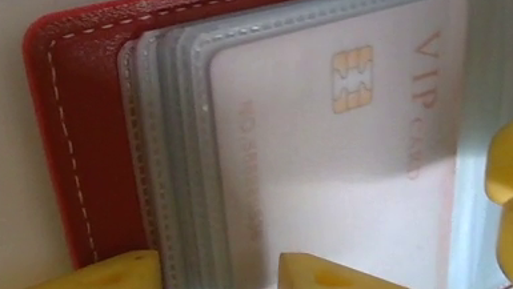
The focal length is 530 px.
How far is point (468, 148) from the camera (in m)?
0.119
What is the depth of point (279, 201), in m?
0.094
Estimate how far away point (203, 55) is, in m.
0.080
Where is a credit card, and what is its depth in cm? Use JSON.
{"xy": [321, 163], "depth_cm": 9.6}
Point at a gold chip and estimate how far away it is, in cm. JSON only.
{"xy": [352, 80], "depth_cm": 9.4}
